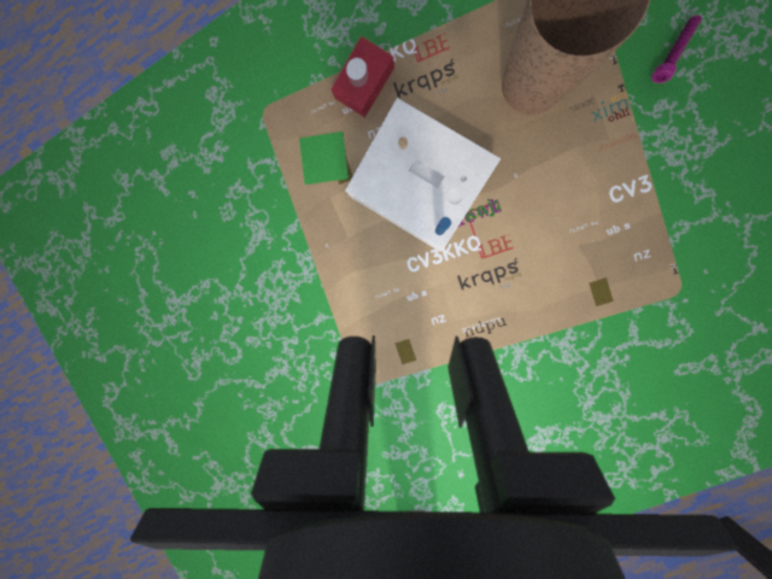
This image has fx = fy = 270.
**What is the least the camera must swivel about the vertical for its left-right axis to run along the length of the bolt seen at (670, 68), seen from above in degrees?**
63

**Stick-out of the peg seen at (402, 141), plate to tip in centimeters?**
0.8

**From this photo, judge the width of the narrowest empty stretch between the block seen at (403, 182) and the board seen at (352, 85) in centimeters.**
3.6

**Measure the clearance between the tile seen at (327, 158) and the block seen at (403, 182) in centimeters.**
1.7

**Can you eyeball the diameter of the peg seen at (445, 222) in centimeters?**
1.2

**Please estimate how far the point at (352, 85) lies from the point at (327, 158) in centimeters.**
8.9

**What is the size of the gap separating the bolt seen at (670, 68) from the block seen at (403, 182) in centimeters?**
19.5

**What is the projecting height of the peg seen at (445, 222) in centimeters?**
6.0

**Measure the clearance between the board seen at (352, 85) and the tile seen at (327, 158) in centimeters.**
2.9

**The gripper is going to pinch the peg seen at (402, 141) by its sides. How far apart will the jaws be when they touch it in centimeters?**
1.1

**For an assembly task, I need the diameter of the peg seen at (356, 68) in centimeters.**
2.3

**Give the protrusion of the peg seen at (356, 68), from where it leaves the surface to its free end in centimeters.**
1.3

